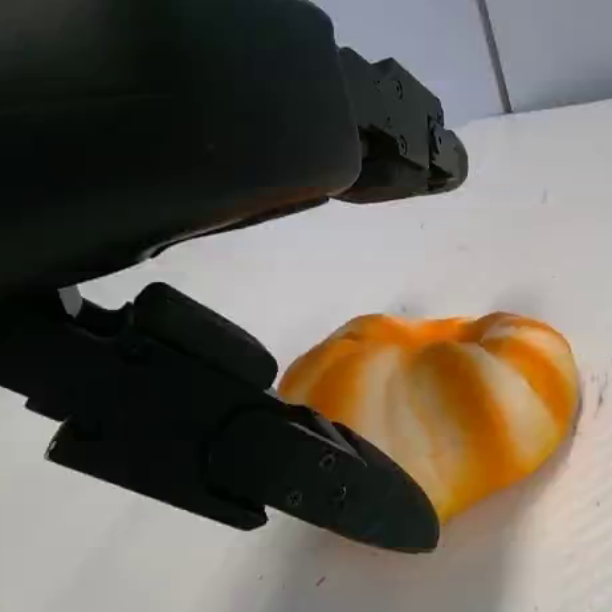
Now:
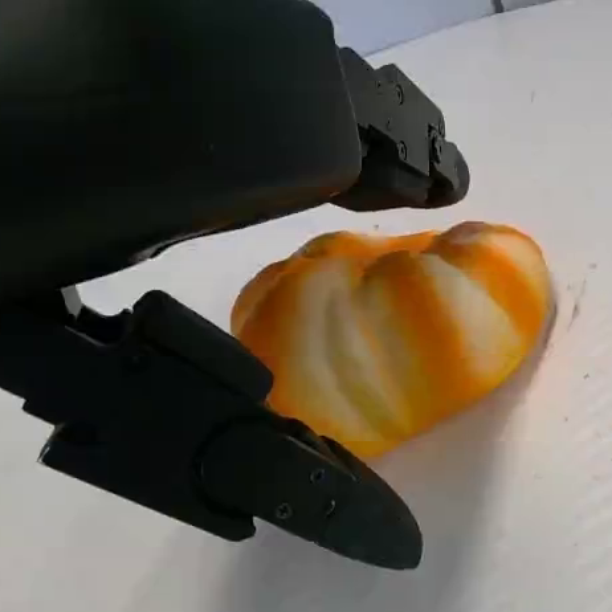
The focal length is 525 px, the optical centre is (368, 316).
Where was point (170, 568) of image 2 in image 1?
out of view
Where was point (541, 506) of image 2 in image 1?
[580, 587]
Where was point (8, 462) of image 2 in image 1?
[35, 522]
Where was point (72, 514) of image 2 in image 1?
[106, 578]
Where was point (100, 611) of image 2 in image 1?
out of view
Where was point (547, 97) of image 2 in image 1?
[561, 196]
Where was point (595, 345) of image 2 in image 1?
out of view
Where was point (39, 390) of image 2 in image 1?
on the gripper
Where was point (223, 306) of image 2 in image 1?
hidden
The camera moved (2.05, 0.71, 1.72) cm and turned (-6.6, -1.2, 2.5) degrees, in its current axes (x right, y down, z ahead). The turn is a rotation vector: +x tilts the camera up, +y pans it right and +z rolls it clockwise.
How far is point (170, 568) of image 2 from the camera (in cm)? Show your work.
Match in image 1: out of view, so can't triangulate
Estimated depth ≈ 16.7 cm
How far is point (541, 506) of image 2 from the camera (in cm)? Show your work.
Match in image 1: (580, 587)
Lens distortion: small
Corrected for the turn = (580, 587) rotated by (6.6, 1.2, -2.5) degrees = (592, 507)
Shift in x = 592 − 541 = 51 px
Pixels from centre = 592 − 368 = 224 px
Depth = (focal length × move right − pixels from centre × move ahead) ÷ shift = (525 × 2.05 − 224 × 1.72) ÷ 51 = (1076.25 − 385.28) ÷ 51 = 690.97 ÷ 51 = 13.5 cm
